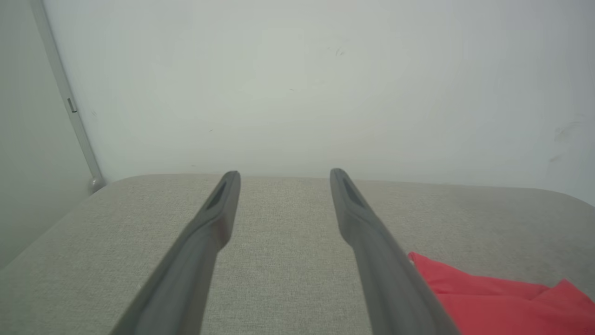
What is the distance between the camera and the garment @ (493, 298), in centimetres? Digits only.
22.1
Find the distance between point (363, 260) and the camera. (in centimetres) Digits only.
7.1
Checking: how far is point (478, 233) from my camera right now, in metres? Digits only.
0.356
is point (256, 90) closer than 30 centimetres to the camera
No.
